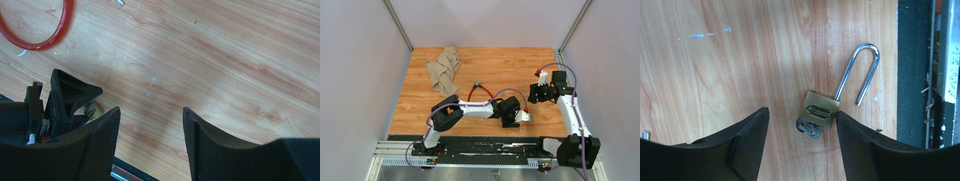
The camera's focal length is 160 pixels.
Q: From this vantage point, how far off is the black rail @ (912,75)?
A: about 158 millimeters
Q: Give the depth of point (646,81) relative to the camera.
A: about 166 millimeters
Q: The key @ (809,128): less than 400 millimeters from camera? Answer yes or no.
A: yes
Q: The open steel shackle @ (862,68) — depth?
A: about 142 millimeters
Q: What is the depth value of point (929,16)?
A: about 147 millimeters
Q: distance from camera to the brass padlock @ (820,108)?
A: about 148 millimeters
